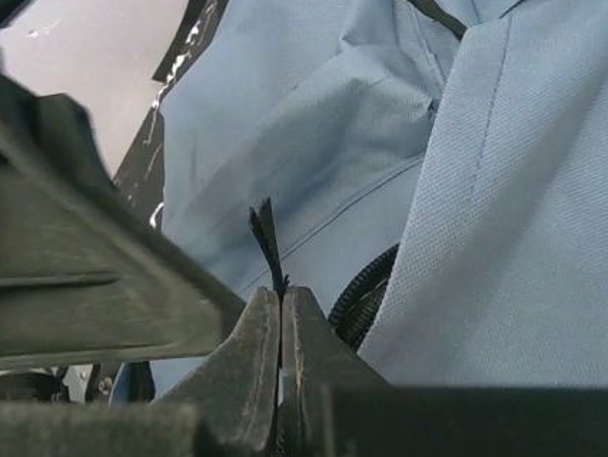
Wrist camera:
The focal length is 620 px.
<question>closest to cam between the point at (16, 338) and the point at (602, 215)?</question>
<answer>the point at (16, 338)</answer>
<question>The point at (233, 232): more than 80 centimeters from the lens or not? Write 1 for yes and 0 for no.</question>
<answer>0</answer>
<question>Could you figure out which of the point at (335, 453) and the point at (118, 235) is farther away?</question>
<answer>the point at (118, 235)</answer>
